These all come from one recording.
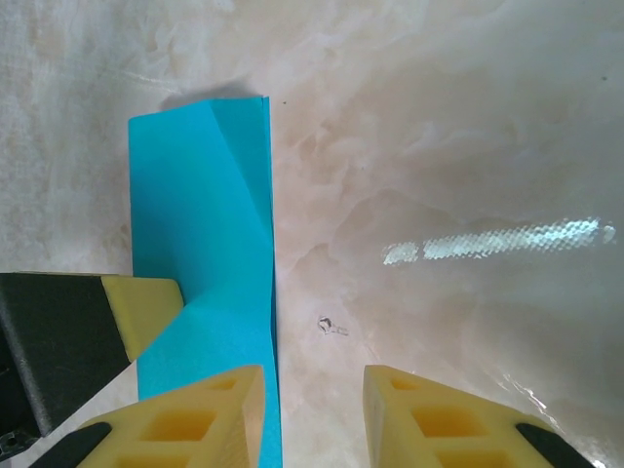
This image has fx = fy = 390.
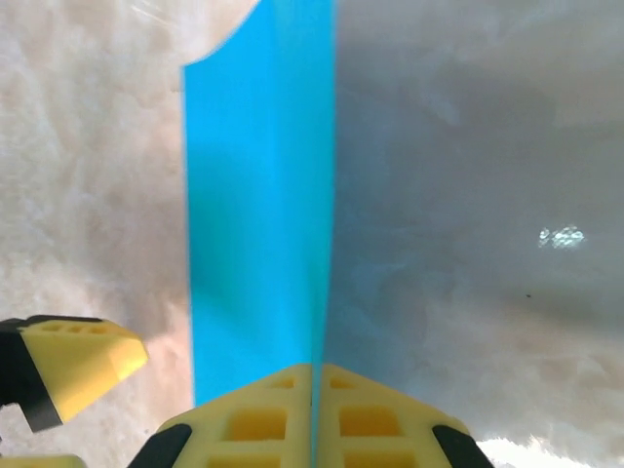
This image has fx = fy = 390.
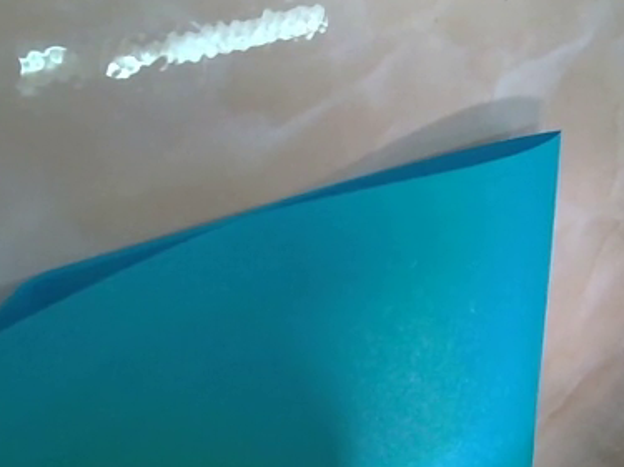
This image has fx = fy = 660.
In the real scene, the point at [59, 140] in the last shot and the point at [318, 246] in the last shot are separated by 0.032 metres, point to point.
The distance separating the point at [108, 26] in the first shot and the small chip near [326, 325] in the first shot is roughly 0.251 metres.
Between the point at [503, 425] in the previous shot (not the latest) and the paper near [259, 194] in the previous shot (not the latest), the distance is 0.127 metres.
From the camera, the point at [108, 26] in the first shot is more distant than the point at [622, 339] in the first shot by 0.166 metres.
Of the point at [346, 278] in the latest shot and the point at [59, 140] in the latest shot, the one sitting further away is the point at [346, 278] in the latest shot.
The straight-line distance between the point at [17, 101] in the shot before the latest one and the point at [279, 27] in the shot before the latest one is 0.327 metres.
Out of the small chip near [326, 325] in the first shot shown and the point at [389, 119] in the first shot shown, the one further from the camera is the small chip near [326, 325] in the first shot shown.
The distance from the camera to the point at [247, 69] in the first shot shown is 0.168 metres.
